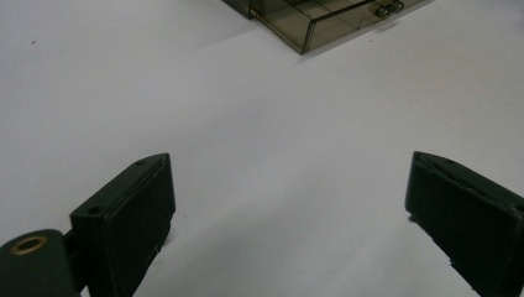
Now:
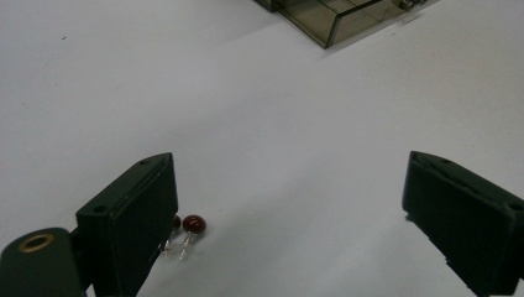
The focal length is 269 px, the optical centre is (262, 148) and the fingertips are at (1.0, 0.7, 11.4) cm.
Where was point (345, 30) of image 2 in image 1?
[321, 36]
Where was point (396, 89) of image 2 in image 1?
[372, 94]
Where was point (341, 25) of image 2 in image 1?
[316, 31]
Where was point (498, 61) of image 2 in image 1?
[471, 66]
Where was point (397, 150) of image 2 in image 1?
[387, 153]
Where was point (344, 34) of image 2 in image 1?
[320, 40]
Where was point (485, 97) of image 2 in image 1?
[458, 101]
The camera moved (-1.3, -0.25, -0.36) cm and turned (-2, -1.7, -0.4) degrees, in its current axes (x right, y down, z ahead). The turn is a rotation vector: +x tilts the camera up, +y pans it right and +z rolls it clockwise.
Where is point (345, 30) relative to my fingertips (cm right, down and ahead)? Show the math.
Match in image 1: (321, 36)
Lens distortion: small
Corrected for the turn = (321, 36) rotated by (2, 1.7, 0.4) degrees = (331, 24)
Parallax in x = 331 - 345 = -14 px
Pixels from centre = 331 - 262 = 69 px
Depth = (focal length · move right - pixels from centre · move ahead) / parallax = (269 · (-1.3) - 69 · (-0.36)) / (-14) = (-349.7 - (-24.84)) / (-14) = -324.86 / (-14) = 23.2 cm
Right of the camera = (x - centre x) · depth / focal length = (345 - 262) · 23.2 / 269 = 7.2 cm
Down from the camera = (y - centre y) · depth / focal length = (30 - 148) · 23.2 / 269 = -10.2 cm
From the fingertips = (right, down, depth) - fingertips = (7.2, -10.2, 23.2) - (1.0, 0.7, 11.4) = (6.2, -10.9, 11.8) cm
Would the fingertips close on that exact spot? no
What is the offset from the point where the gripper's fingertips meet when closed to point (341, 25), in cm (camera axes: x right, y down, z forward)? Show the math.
Match in image 1: (316, 31)
Lens distortion: small
Corrected for the turn = (316, 31) rotated by (2, 1.7, 0.4) degrees = (326, 19)
Parallax in x = 326 - 341 = -15 px
Pixels from centre = 326 - 262 = 64 px
Depth = (focal length · move right - pixels from centre · move ahead) / parallax = (269 · (-1.3) - 64 · (-0.36)) / (-15) = (-349.7 - (-23.04)) / (-15) = -326.66 / (-15) = 21.8 cm
Right of the camera ≈ 6.5 cm
Down from the camera ≈ -10.1 cm
From the fingertips = (right, down, depth) - fingertips = (6.5, -10.1, 21.8) - (1.0, 0.7, 11.4) = (5.5, -10.8, 10.4) cm
Would the fingertips close on that exact spot? no
